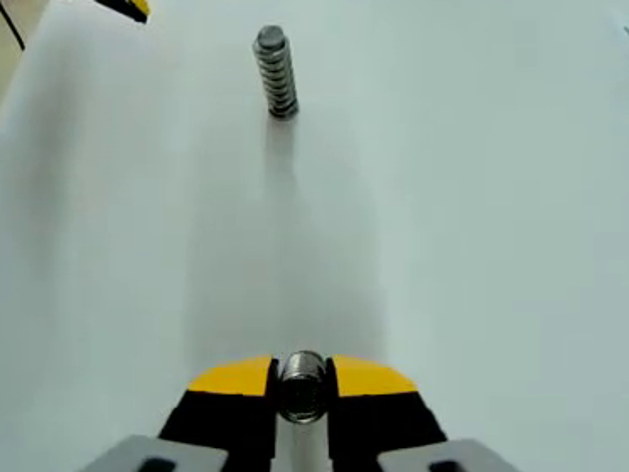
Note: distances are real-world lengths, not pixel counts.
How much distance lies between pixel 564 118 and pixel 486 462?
0.213 metres

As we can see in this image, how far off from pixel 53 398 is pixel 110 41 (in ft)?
0.802

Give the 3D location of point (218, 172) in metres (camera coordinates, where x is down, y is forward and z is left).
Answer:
(-0.032, 0.174, 0.049)

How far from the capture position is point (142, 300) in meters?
0.159

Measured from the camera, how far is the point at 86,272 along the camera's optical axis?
0.162m

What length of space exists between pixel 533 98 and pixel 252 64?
179mm

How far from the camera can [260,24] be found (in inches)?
7.80

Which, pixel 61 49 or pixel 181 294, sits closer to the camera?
pixel 181 294

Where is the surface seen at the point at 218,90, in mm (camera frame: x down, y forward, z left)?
(-83, 186, 55)

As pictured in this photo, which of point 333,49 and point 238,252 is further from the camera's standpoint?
point 333,49

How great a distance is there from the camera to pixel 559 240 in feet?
0.529

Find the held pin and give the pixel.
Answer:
(301, 388)

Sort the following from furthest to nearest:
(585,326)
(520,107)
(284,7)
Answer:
(284,7), (520,107), (585,326)

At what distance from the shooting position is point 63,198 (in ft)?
0.566

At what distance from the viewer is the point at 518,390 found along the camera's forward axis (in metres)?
0.145

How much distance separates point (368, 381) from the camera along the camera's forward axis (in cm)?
8.9

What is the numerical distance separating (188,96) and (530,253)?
0.209 m

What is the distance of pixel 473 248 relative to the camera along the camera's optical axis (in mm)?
162
